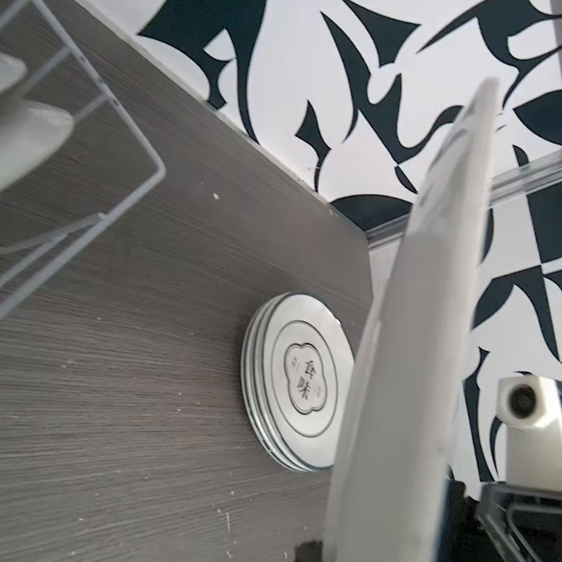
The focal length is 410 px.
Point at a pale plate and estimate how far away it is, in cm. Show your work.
Location: (306, 345)
Opposite edges: (288, 447), (318, 300)
Size in the image = √((318 − 288)² + (447 − 300)²) = 150 px
Physical size ≈ 19.2 cm
Depth = focal length × physical size ÷ size in the image = 410 × 19.2 ÷ 150 = 52.5 cm
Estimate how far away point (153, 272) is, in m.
0.373
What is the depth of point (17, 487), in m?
0.257
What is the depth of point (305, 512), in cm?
49.5
